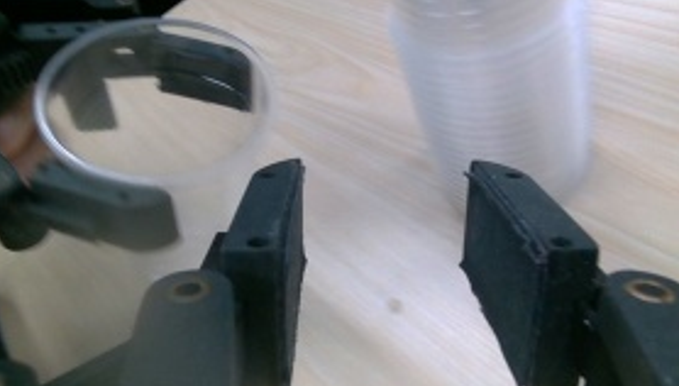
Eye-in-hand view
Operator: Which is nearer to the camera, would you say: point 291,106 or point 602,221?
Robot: Point 602,221
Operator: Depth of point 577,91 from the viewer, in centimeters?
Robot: Roughly 20.3 cm
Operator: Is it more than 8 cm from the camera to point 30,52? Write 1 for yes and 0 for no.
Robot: 1
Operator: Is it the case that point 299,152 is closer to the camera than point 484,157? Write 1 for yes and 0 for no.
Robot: 0
